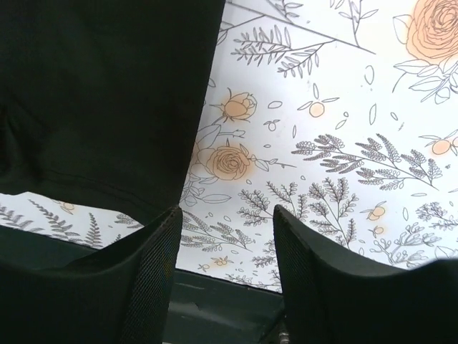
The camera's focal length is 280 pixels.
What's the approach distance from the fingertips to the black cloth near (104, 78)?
Roughly 6.0cm.
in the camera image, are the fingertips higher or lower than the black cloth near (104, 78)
The fingertips are lower in the camera image.
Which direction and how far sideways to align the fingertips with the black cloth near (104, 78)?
Should be 6.9cm to the left.
